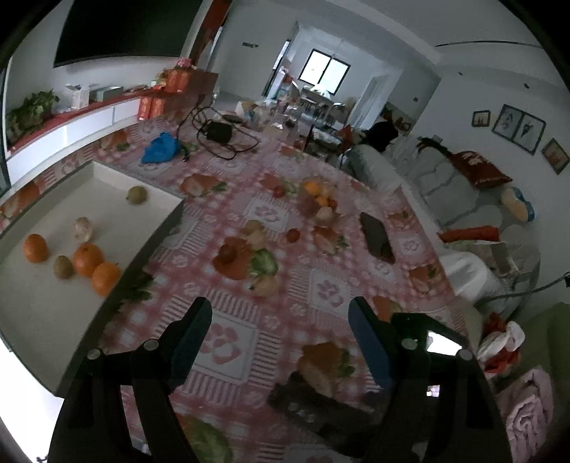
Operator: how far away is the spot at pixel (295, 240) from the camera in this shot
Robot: 35.3 centimetres
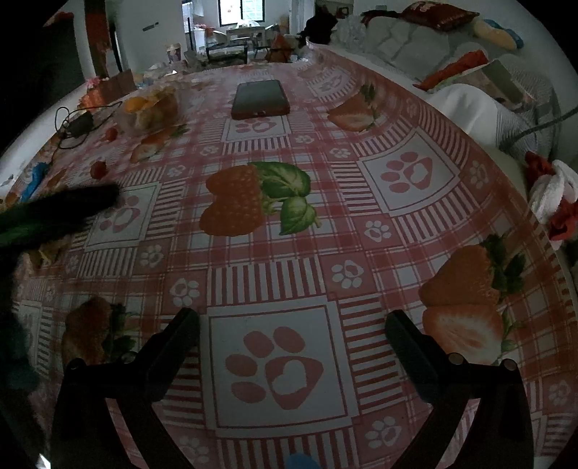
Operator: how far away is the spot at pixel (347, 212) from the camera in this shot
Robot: 15.2 centimetres
